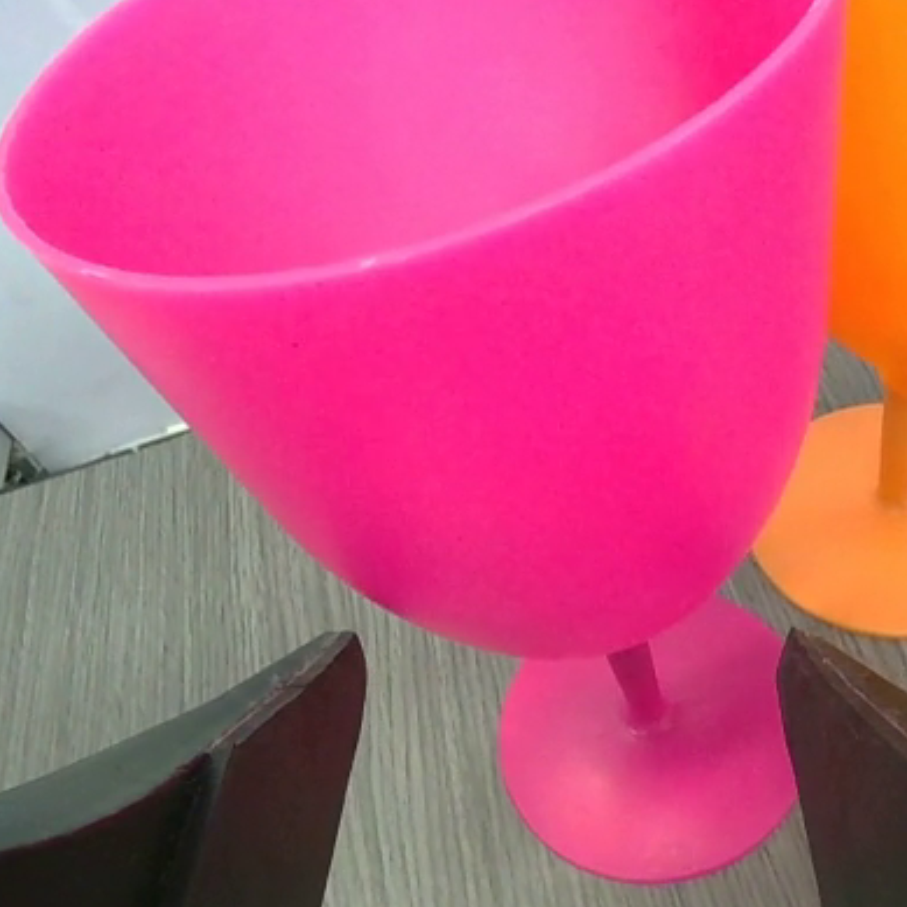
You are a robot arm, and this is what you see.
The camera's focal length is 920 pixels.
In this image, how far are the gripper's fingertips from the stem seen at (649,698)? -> 58 mm.
